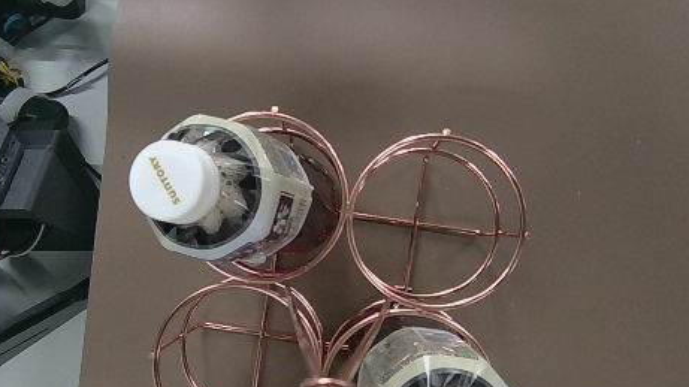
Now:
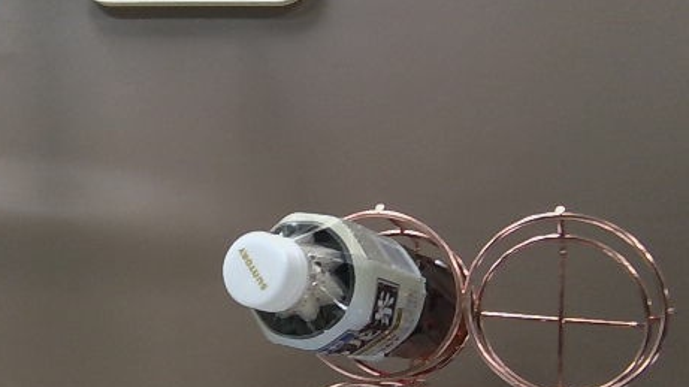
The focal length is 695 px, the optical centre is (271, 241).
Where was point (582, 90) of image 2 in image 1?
out of view
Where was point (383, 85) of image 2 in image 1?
out of view
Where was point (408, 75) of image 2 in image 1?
out of view
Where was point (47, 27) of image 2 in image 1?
out of view
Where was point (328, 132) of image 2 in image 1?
out of view
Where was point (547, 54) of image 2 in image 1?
out of view
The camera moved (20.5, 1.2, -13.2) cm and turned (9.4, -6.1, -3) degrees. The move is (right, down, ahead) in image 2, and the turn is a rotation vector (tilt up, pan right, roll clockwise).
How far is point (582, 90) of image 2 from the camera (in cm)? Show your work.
Same point in image 1: out of view, so can't triangulate
Depth ≈ 53.3 cm
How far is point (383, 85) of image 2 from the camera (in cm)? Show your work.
Same point in image 1: out of view, so can't triangulate
Depth ≈ 56.5 cm
